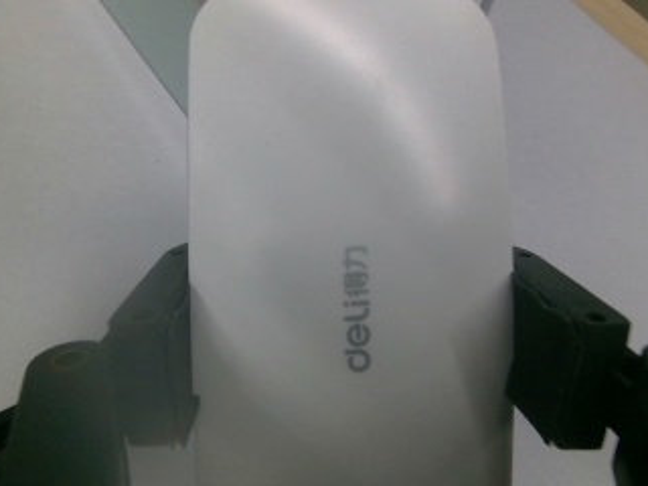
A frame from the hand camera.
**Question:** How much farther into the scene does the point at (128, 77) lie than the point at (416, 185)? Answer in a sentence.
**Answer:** The additional distance from the camera to the point at (128, 77), beyond the point at (416, 185), is 5.3 inches.

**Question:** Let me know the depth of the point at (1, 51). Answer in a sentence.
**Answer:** The point at (1, 51) lies at roughly 7.8 inches from the camera.

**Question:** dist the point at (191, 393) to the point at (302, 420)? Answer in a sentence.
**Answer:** The segment joining the point at (191, 393) and the point at (302, 420) has a length of 0.7 inches.

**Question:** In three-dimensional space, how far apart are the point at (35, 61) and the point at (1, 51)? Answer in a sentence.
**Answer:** The distance of the point at (35, 61) from the point at (1, 51) is about 0.6 inches.

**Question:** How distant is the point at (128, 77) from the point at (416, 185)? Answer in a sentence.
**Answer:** Going straight from the point at (416, 185) to the point at (128, 77) covers 7.4 inches.

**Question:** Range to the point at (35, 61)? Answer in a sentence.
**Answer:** The range from the camera to the point at (35, 61) is 7.9 inches.

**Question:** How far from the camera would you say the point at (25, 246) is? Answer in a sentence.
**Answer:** Measured from the camera, the point at (25, 246) is 6.3 inches away.

